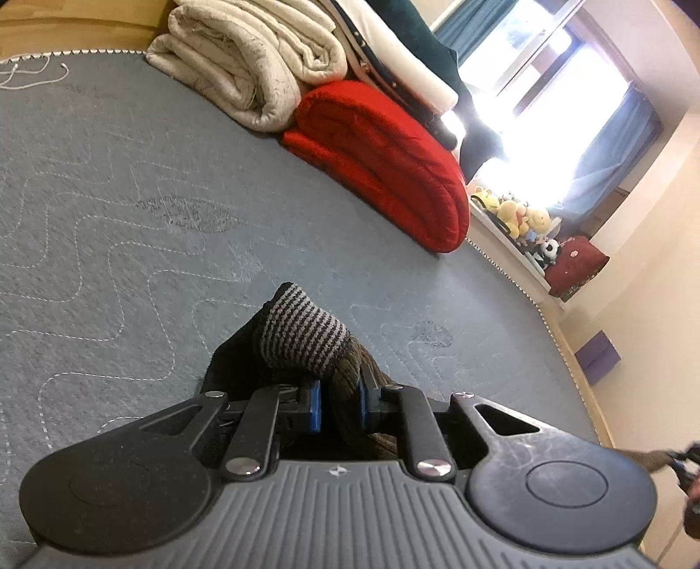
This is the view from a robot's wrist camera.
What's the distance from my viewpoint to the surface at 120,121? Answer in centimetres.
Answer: about 41.0 centimetres
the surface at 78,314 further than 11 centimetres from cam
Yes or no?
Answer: yes
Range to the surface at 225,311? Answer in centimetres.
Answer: about 31.6 centimetres
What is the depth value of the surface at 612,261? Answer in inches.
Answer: about 53.0 inches
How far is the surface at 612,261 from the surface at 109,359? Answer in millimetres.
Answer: about 2007 millimetres
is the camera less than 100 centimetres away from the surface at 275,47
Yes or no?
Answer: yes
